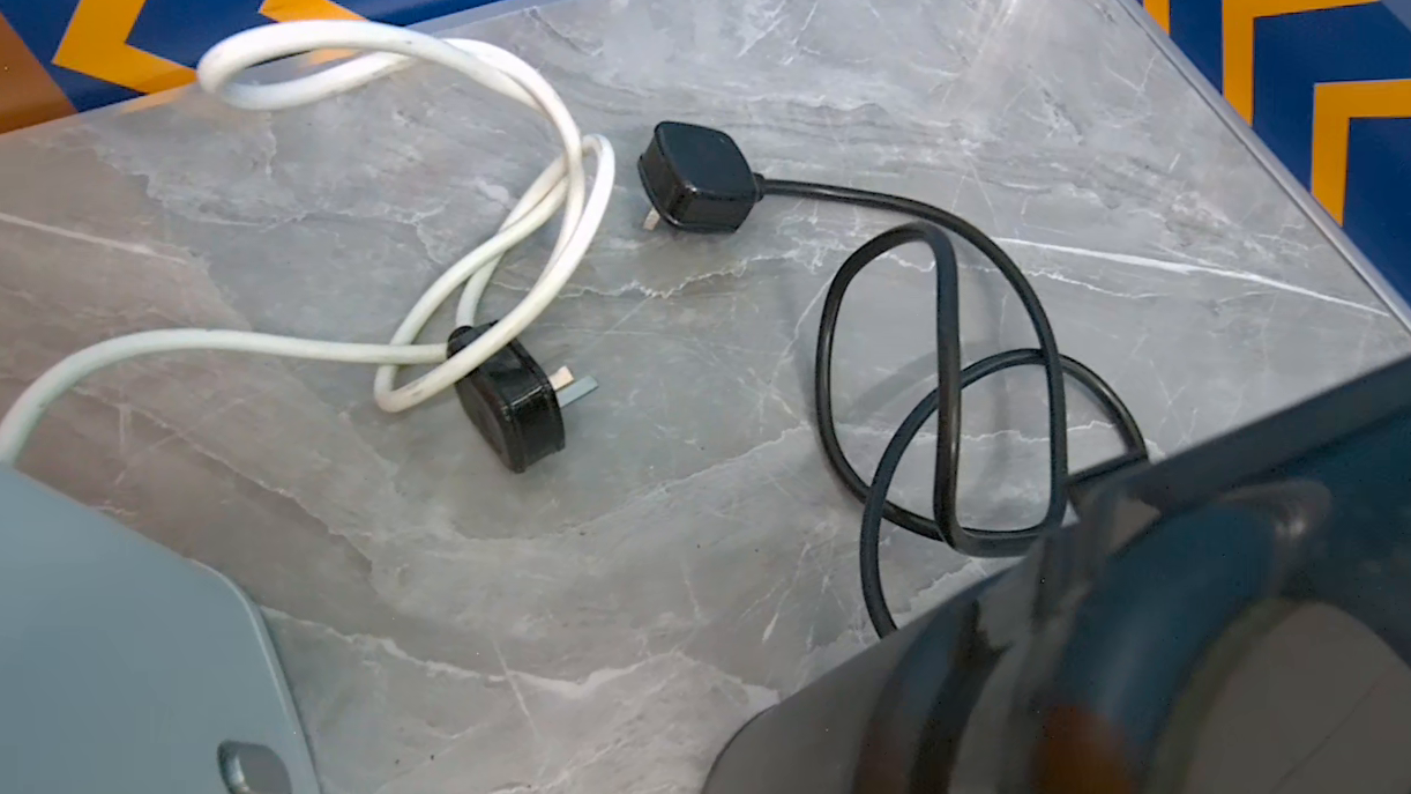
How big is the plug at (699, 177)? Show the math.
Real span ≈ 5.0 cm
Endpoints: (640, 173), (758, 181)
Span in the image = √((758 − 640)² + (181 − 173)²) = 118 px
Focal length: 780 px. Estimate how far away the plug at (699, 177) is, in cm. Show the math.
Distance from the camera = focal length × real span ÷ span in the image = 780 × 5.0 ÷ 118 = 33.1 cm
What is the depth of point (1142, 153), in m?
0.43
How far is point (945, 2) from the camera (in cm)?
44.7
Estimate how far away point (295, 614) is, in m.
0.27
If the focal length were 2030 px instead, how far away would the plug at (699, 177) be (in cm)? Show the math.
Distance from the camera = focal length × real span ÷ span in the image = 2030 × 5.0 ÷ 118 = 86.0 cm
